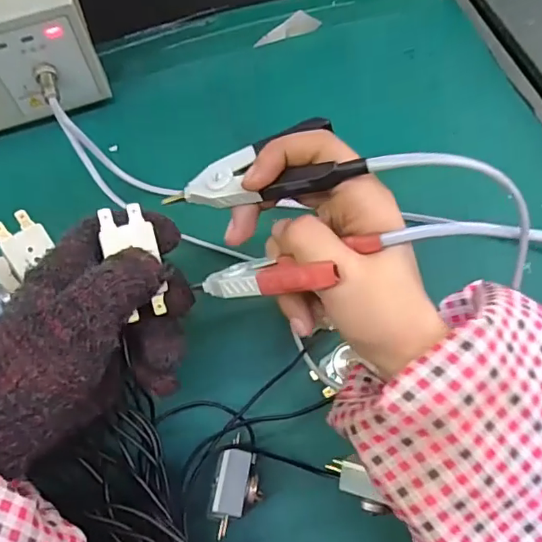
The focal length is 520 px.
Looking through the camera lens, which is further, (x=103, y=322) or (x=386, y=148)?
(x=386, y=148)

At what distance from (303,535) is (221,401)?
0.098 m

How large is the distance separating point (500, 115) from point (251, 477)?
367 mm

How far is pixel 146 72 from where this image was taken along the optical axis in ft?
1.665

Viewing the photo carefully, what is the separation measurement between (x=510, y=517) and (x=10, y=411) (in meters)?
0.224

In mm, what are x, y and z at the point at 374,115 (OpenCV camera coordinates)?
(101, -151, 505)

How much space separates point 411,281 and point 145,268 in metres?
0.127

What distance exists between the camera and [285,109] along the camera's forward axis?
20.47 inches

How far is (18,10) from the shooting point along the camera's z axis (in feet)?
1.289

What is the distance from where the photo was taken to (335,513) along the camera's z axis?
0.324m

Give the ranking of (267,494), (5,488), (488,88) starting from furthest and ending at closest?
(488,88)
(267,494)
(5,488)

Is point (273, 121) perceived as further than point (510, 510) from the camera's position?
Yes

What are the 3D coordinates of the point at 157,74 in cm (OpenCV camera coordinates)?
(-11.1, -19.3, 51.0)

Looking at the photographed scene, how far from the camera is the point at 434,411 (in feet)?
0.716

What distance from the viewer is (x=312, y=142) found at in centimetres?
23.7

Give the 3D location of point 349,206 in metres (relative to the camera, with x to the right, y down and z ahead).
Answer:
(0.036, -0.030, 0.241)

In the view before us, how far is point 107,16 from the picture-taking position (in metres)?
0.596

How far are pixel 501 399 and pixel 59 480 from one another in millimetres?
291

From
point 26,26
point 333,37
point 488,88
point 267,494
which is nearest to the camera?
point 267,494

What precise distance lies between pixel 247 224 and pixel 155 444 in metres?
0.147

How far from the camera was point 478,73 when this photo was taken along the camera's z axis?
47.4 cm

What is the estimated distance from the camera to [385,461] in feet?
0.753

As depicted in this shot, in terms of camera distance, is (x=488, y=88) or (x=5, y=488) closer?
(x=5, y=488)
